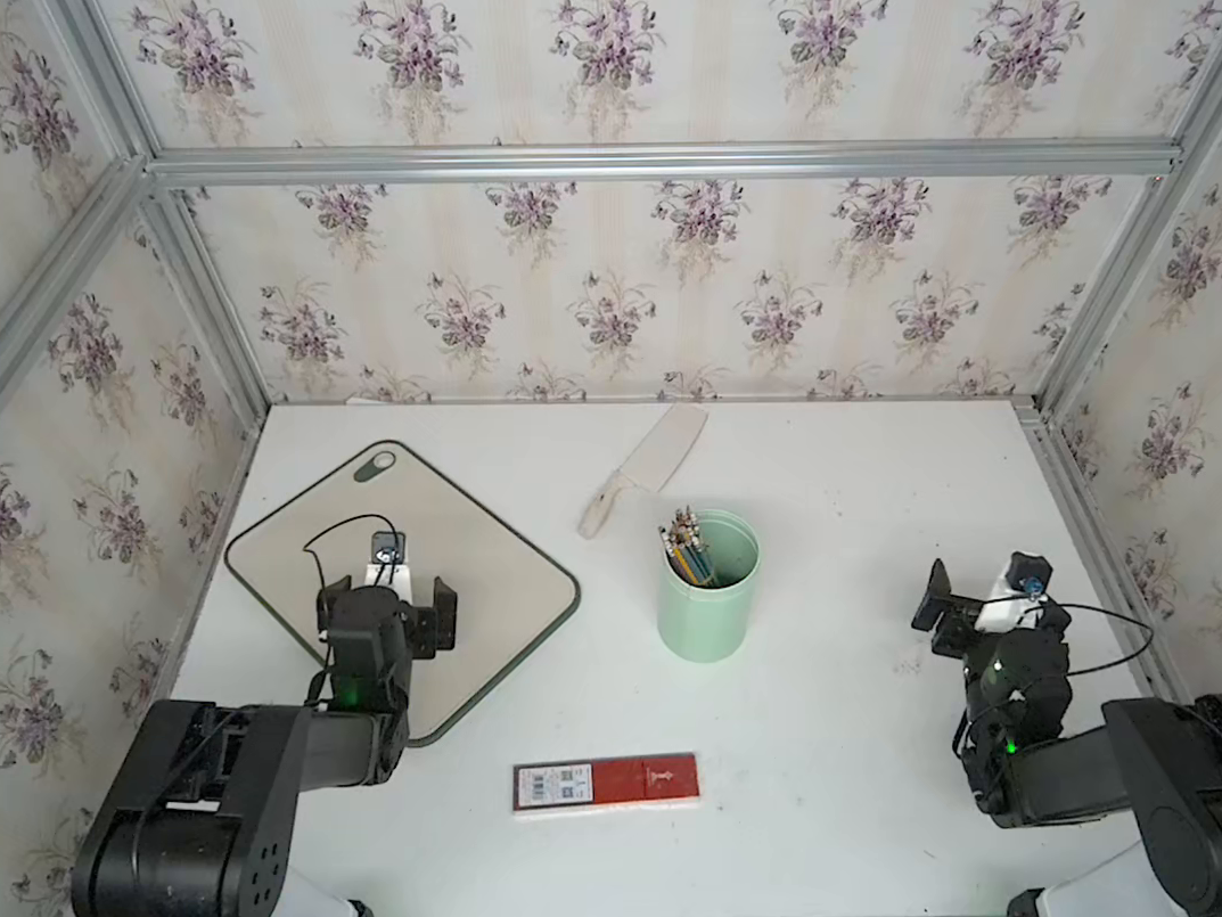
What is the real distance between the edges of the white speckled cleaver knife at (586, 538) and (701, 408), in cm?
28.7
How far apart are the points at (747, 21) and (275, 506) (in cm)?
82.5
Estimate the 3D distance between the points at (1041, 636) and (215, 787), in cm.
73.2
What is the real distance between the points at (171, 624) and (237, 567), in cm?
11.1
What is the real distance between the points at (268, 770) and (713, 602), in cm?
49.9
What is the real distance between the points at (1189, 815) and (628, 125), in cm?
84.6
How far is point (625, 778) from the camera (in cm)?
86.5
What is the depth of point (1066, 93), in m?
0.935
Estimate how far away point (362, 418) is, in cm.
123.4
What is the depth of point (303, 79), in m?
0.918
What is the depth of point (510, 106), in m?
0.951
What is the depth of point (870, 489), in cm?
112.9
